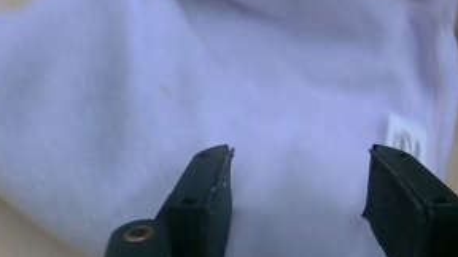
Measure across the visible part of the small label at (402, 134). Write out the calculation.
Real size ≈ 2.3 cm
Endpoints: (389, 127), (425, 146)
Size in pixels = √((425 − 389)² + (146 − 127)²) = 41 px
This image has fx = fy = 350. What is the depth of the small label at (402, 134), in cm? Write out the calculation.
Depth = focal length × real size / size in pixels = 350 × 2.3 / 41 = 19.6 cm
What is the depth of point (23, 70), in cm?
13.3
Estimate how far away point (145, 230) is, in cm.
6.8
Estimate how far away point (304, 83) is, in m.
0.185
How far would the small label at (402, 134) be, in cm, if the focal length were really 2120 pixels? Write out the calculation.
Depth = focal length × real size / size in pixels = 2120 × 2.3 / 41 = 118.9 cm
